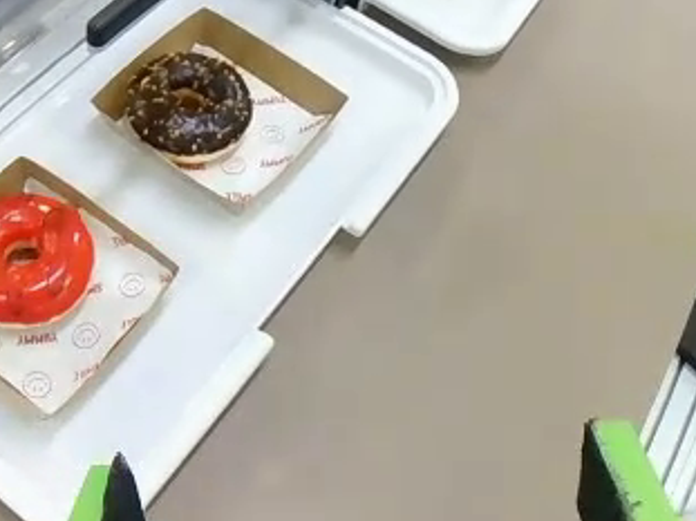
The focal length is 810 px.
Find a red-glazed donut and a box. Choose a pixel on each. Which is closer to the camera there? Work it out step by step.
Red-glazed donut: pixel (23, 256), depth ~ 50.2 cm
Box: pixel (296, 103), depth ~ 61.7 cm
Depths: 50.2 < 61.7
Closer to the camera: red-glazed donut
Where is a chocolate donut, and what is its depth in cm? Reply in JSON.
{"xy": [191, 108], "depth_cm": 57.4}
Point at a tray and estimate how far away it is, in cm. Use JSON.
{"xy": [166, 390], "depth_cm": 49.2}
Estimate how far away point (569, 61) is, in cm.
69.8
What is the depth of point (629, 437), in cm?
12.4
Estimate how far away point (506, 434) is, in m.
0.510
